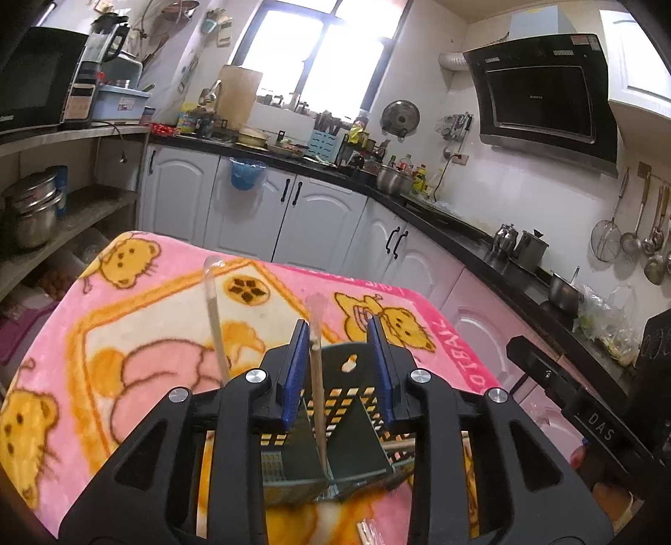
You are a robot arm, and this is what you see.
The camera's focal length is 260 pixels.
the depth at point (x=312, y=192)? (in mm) Measured from the camera, point (x=312, y=192) is 1300 millimetres away.
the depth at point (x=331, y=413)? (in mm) Measured from the camera, point (x=331, y=413) is 196 millimetres away.
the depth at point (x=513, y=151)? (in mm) Measured from the camera, point (x=513, y=151) is 1073 millimetres away.
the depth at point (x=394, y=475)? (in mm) Measured from the camera, point (x=394, y=475) is 164 millimetres away.
